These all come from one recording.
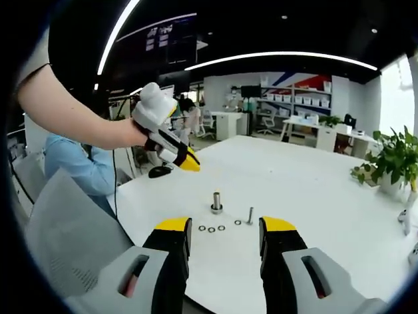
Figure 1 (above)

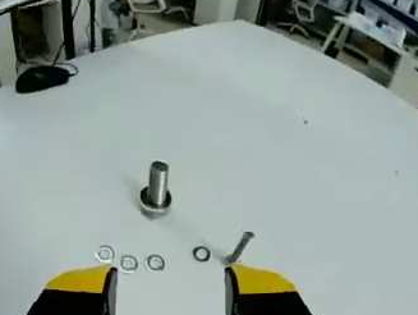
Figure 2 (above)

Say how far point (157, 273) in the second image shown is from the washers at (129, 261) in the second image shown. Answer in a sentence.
From point (157, 273) in the second image shown to the washers at (129, 261) in the second image shown it is 3.0cm.

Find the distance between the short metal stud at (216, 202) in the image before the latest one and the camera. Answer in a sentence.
Relative to the camera, the short metal stud at (216, 202) in the image before the latest one sits at a depth of 38.3cm.

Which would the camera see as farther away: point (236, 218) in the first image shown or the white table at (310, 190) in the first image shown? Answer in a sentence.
Between point (236, 218) in the first image shown and the white table at (310, 190) in the first image shown, the one lying at greater depth is the white table at (310, 190) in the first image shown.

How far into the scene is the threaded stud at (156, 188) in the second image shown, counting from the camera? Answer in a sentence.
From where the picture was taken, the threaded stud at (156, 188) in the second image shown is about 26.8cm away.

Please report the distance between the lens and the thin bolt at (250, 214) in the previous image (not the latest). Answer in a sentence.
The z-distance from the camera to the thin bolt at (250, 214) in the previous image (not the latest) is 33.1cm.

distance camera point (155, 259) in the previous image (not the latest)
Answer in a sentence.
Measured from the camera, point (155, 259) in the previous image (not the latest) is 5.3cm away.

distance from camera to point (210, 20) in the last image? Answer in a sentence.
The z-distance from the camera to point (210, 20) in the last image is 326.1cm.

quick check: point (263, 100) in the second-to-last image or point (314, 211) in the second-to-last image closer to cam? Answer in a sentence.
Out of point (263, 100) in the second-to-last image and point (314, 211) in the second-to-last image, closest to the camera is point (314, 211) in the second-to-last image.

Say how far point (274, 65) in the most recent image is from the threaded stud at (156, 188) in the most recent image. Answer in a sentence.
The Euclidean distance from point (274, 65) in the most recent image to the threaded stud at (156, 188) in the most recent image measures 57.5cm.

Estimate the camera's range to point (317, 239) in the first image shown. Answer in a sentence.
Point (317, 239) in the first image shown lies at roughly 23.6cm from the camera.

